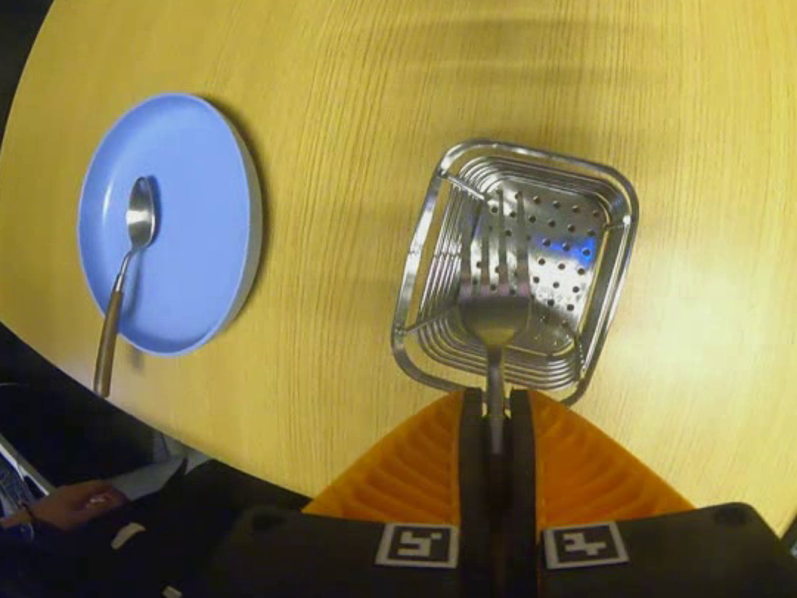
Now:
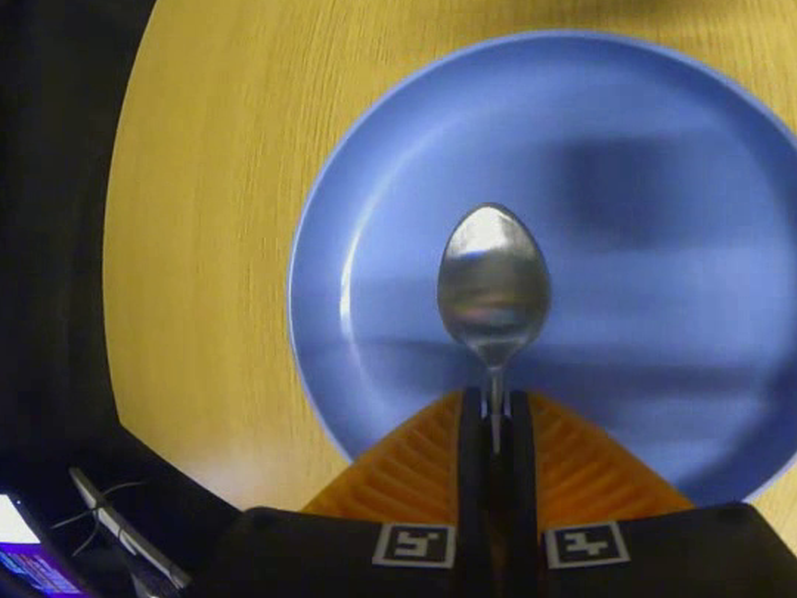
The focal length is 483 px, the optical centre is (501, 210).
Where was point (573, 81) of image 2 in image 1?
[191, 118]
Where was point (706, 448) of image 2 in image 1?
[219, 309]
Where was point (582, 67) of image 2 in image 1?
[193, 112]
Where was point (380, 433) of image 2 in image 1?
[108, 290]
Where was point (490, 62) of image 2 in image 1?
[161, 106]
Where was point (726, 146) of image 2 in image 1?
[234, 157]
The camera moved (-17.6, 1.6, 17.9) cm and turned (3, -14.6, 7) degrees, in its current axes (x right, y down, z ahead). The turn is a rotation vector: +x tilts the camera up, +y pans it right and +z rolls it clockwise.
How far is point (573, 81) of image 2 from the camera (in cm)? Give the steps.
Same point in image 1: (191, 118)
Lens distortion: too large to triangulate
Depth by eye ≈ 16.7 cm
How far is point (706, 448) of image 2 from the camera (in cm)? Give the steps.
Same point in image 1: (219, 309)
Lens distortion: too large to triangulate
Depth by eye ≈ 14.0 cm
